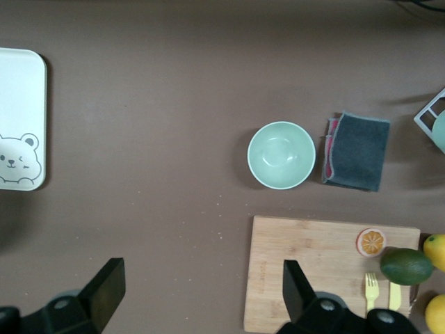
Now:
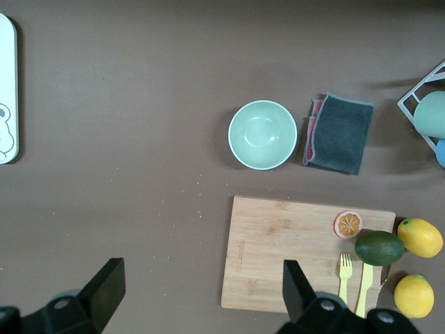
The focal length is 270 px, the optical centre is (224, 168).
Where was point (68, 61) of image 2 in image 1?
[92, 91]
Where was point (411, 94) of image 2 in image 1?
[428, 109]
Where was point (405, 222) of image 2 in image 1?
[431, 238]
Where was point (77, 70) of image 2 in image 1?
[101, 99]
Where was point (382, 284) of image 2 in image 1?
[411, 305]
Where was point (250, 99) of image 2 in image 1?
[267, 120]
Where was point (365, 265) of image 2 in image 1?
[392, 285]
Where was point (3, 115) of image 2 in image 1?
[31, 144]
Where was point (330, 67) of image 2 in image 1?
[344, 86]
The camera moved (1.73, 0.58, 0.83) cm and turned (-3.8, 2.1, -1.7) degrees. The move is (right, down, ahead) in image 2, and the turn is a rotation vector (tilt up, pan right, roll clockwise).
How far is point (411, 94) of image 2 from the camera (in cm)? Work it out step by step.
In image 1: (428, 109)
Lens distortion: small
Without the rotation = (428, 109) rotated by (3.8, -2.1, 1.7) degrees = (418, 98)
Disparity in x = 418 - 411 = 7 px, too small to triangulate
Estimated depth ~ 51.3 cm
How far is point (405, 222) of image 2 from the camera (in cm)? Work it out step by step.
In image 1: (431, 238)
Lens distortion: small
Without the rotation = (431, 238) rotated by (3.8, -2.1, 1.7) degrees = (411, 223)
Disparity in x = 411 - 405 = 6 px, too small to triangulate
Estimated depth ~ 52.7 cm
